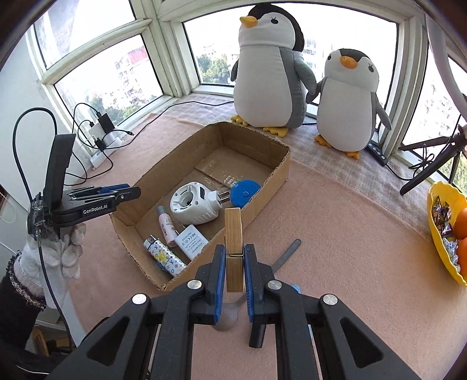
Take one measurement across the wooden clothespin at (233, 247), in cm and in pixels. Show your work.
True size: about 5.9 cm
Opposite edges: (232, 208), (235, 292)
Size in pixels = sqrt((235 - 232)^2 + (292 - 208)^2) = 84 px
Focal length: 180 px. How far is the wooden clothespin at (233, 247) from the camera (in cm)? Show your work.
Depth = focal length * true size / size in pixels = 180 * 5.9 / 84 = 12.6 cm
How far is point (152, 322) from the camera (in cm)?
5.9
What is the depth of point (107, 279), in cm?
24.1
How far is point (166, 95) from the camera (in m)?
0.601
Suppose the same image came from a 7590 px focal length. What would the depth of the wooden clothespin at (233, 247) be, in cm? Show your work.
Depth = focal length * true size / size in pixels = 7590 * 5.9 / 84 = 533.1 cm
